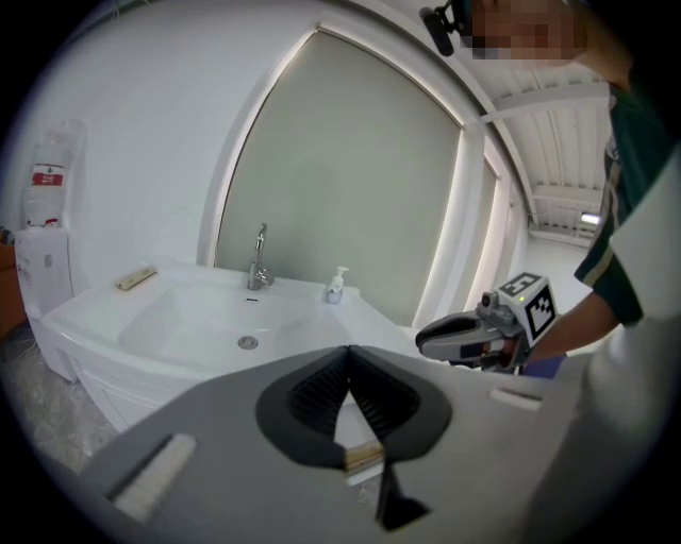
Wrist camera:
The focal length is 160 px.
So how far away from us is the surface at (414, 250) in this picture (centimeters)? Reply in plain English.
From where the picture was taken, the surface at (414, 250) is about 112.3 cm away.
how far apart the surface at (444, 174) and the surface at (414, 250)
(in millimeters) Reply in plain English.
Straight-line distance, the surface at (444, 174) to the surface at (414, 250): 709 mm.
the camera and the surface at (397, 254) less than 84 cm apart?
no
